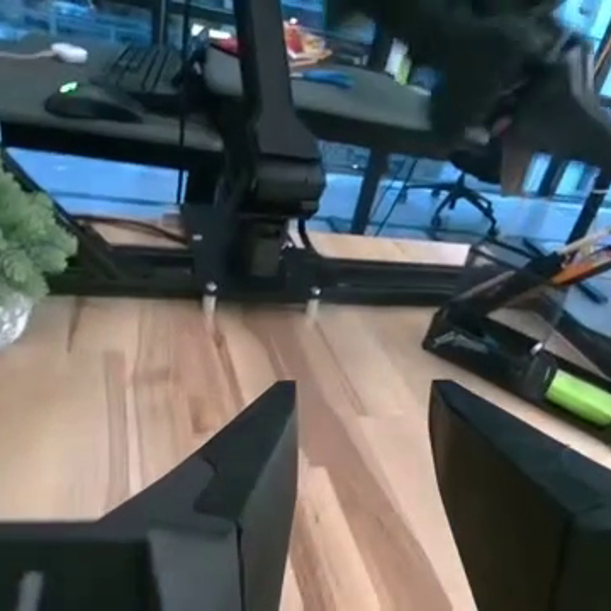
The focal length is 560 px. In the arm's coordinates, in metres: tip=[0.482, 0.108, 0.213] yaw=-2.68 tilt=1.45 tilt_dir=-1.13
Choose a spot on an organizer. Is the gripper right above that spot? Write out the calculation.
Organizer: at (547, 367)
Where the gripper would land: below the image
Gap right in the image ≈ 0.222 m
Gap up in the image ≈ 0.322 m
Image right, in the arm's axes = (cos(yaw), sin(yaw)) = (cos(-2.68), sin(-2.68)) = (-0.895, -0.445)
Image up, in the arm's axes = (-sin(yaw), cos(yaw)) = (0.445, -0.895)
Move = gap right · image right + gap up · image up = 0.222 · (-0.895, -0.445) + 0.322 · (0.445, -0.895) = (-0.055, -0.387) m
Target = tip + move = (0.482, 0.108) + (-0.055, -0.387) = (0.427, -0.279) m
Distance to move = √((-0.055)² + (-0.387)²) = 0.391 m
Lined up (within 0.02 m)? 0.391 ≥ 0.02, so no
